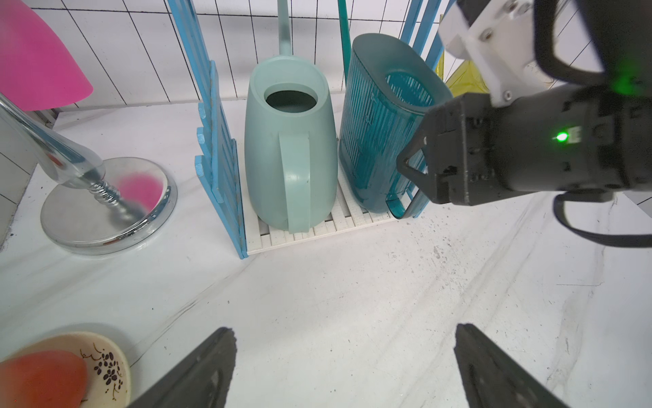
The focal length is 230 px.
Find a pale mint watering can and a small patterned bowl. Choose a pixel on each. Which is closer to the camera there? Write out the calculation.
Pale mint watering can: pixel (289, 141), depth ≈ 21.2 cm
Small patterned bowl: pixel (109, 356), depth ≈ 23.3 cm
Compare the depths: 21.2 < 23.3
Closer: pale mint watering can
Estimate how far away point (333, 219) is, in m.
0.34
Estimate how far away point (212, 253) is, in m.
0.31
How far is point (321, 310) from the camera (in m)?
0.29
